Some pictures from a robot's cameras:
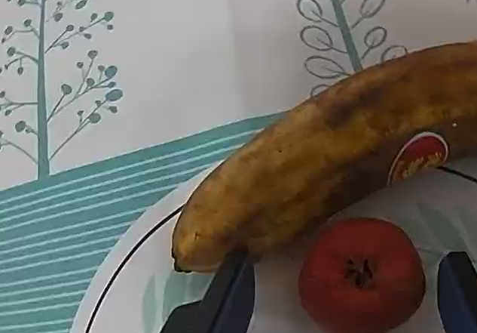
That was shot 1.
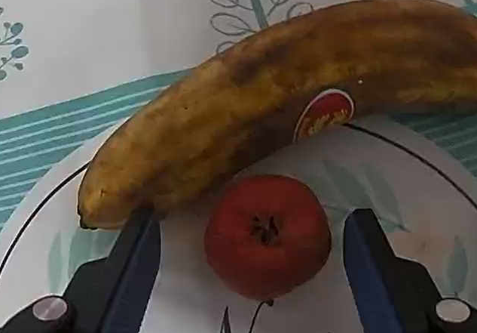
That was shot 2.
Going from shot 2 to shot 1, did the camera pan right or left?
left
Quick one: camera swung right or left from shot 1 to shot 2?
right
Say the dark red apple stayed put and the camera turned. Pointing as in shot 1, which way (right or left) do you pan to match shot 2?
right
